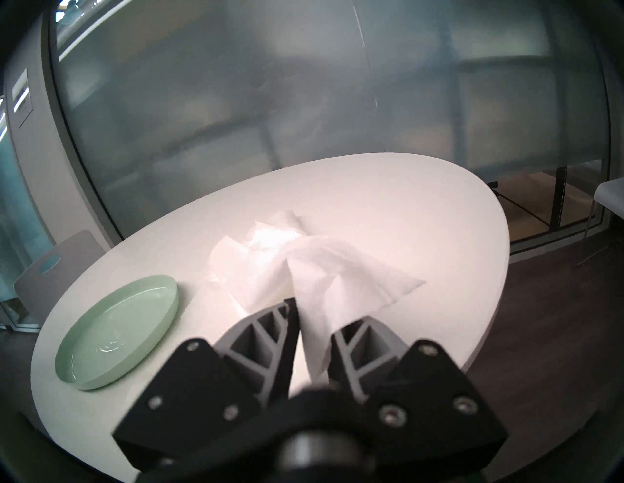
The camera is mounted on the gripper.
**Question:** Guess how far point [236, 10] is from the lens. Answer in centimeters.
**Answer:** 70.6 centimeters

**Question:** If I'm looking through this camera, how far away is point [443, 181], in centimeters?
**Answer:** 41.3 centimeters

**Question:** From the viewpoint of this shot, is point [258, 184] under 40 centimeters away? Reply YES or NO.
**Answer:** NO

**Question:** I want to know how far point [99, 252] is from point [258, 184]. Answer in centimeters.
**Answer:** 88.2 centimeters

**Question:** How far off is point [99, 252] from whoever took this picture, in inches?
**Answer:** 39.1 inches

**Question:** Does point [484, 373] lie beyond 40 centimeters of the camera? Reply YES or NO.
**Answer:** YES

